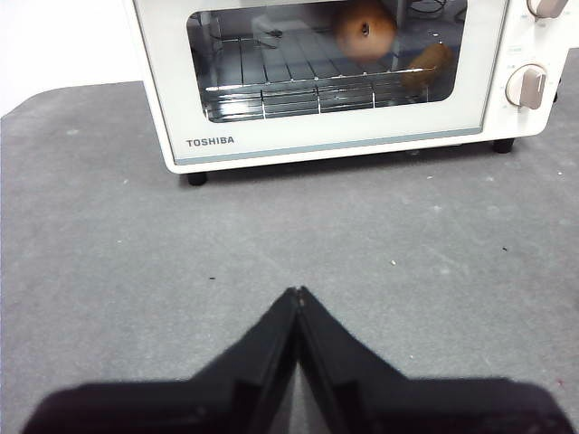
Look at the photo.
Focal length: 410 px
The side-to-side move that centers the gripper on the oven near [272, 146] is 2.3 centimetres to the left.
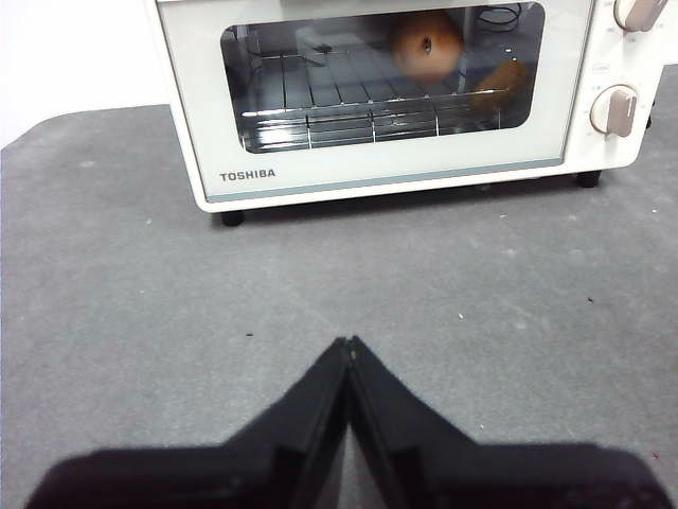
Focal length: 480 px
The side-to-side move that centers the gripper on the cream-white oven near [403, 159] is 4.3 centimetres to the right.
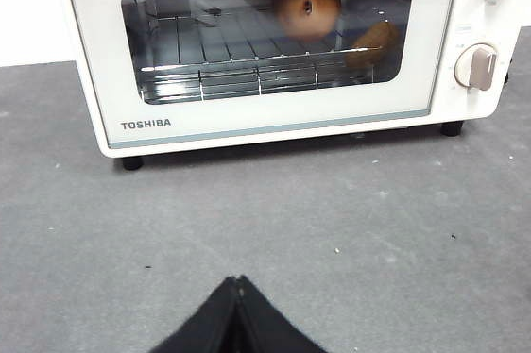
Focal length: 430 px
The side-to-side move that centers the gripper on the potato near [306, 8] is 5.5 centimetres to the right.
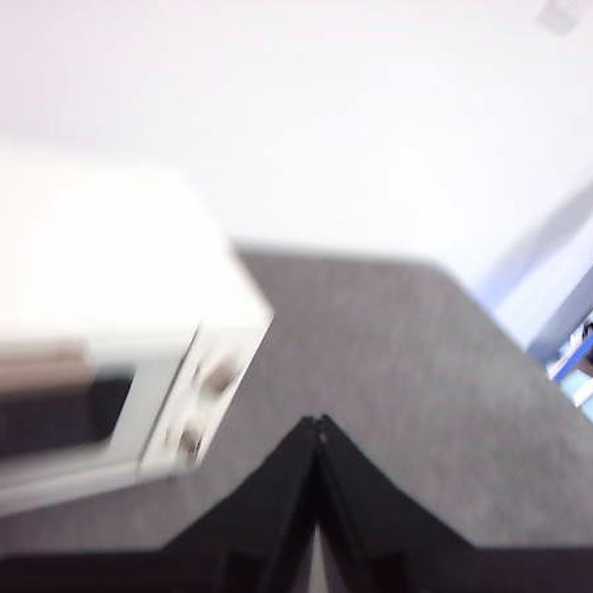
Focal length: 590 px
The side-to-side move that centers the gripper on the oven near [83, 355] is 15.0 centimetres to the left.
